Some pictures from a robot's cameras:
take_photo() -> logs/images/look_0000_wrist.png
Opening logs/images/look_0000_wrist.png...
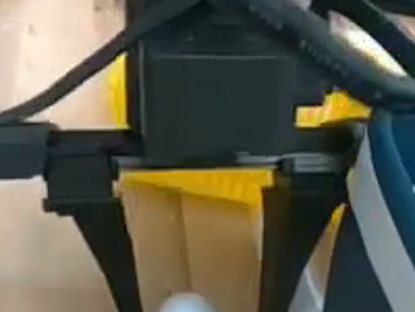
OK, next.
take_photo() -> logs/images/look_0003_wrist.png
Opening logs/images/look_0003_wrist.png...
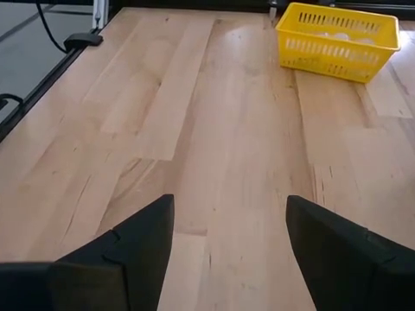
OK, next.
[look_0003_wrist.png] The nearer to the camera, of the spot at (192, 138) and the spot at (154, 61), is the spot at (192, 138).
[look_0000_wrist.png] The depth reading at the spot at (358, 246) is 0.224 m.
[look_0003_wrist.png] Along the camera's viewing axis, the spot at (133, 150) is 0.297 m out.
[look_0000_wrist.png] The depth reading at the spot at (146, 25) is 0.227 m.
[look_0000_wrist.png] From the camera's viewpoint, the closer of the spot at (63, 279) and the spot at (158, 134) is the spot at (158, 134).
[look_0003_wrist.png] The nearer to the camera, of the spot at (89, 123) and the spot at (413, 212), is the spot at (413, 212).
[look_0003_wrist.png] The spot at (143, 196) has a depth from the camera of 0.257 m.
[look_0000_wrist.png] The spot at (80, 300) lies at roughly 0.297 m from the camera.
